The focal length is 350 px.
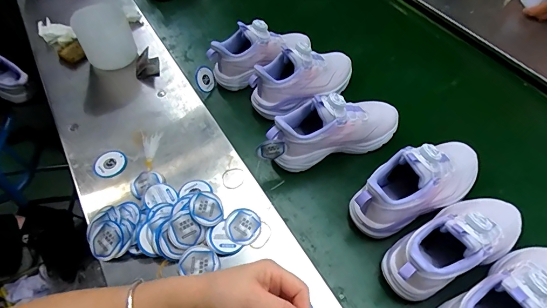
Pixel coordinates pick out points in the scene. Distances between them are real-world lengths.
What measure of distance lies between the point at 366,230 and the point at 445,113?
0.995 ft

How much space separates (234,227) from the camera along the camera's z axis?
47.0cm

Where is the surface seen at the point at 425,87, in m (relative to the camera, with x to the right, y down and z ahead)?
(0.295, -0.128, 0.667)

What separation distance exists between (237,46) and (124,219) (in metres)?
0.36

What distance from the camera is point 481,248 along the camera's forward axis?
39.1cm

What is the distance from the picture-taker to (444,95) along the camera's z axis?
660 millimetres

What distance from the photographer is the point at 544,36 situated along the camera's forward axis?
757 millimetres

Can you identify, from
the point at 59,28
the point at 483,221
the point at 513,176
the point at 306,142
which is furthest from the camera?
the point at 59,28

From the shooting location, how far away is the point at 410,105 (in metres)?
0.64

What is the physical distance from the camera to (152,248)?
0.44m

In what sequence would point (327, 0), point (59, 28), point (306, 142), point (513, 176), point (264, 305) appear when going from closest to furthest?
point (264, 305), point (306, 142), point (513, 176), point (59, 28), point (327, 0)

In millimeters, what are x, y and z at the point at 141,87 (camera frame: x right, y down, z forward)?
(-246, -124, 645)

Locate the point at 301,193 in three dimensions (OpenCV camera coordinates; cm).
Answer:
(4.5, 6.2, 54.8)

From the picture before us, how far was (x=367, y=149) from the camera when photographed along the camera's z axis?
576mm

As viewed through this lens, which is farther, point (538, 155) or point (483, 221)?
point (538, 155)

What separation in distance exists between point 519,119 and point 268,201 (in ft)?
1.60

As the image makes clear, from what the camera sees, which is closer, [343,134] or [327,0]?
[343,134]

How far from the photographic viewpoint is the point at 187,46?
0.72m

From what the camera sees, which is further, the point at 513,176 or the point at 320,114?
the point at 513,176

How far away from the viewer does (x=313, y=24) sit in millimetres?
757

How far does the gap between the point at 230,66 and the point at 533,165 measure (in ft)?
1.79

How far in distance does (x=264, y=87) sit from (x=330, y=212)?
9.07 inches

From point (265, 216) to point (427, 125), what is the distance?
34.6cm
